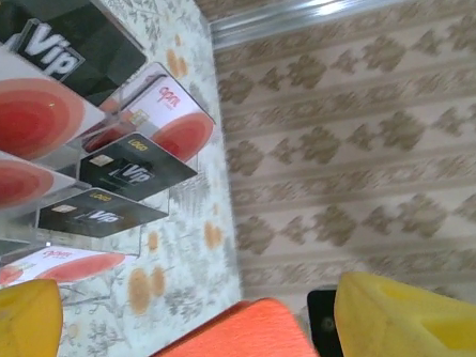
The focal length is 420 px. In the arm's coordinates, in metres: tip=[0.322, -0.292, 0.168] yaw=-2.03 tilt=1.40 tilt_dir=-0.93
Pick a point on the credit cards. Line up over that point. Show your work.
Credit cards: at (43, 15)
Going straight down, the gripper lands: left of the image
Gap right in the image: about -0.025 m, after correcting for the viewing angle (in raw pixels, the point is right of the landing spot)
Gap up in the image: about 0.091 m
Image right, in the arm's axes = (cos(yaw), sin(yaw)) = (cos(-2.03), sin(-2.03)) = (-0.443, -0.896)
Image up, in the arm's axes = (-sin(yaw), cos(yaw)) = (0.896, -0.443)
Move = gap right * image right + gap up * image up = -0.025 * (-0.443, -0.896) + 0.091 * (0.896, -0.443) = (0.093, -0.018) m
New position = tip + move = (0.322, -0.292) + (0.093, -0.018) = (0.415, -0.310) m
Distance to move = sqrt(0.093^2 + (-0.018)^2) = 0.095 m
Lined up before moving (within 0.02 m)? 0.095 >= 0.02, so no
